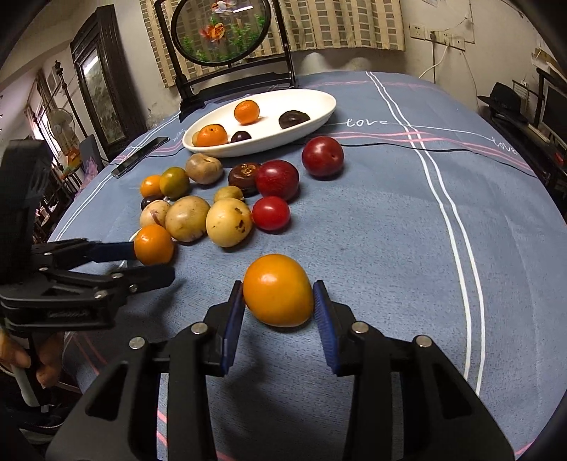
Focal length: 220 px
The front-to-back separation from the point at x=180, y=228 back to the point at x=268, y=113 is 19.6 cm.
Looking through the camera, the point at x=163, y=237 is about 16.0 cm away.
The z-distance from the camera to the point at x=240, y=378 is 10.2 cm.
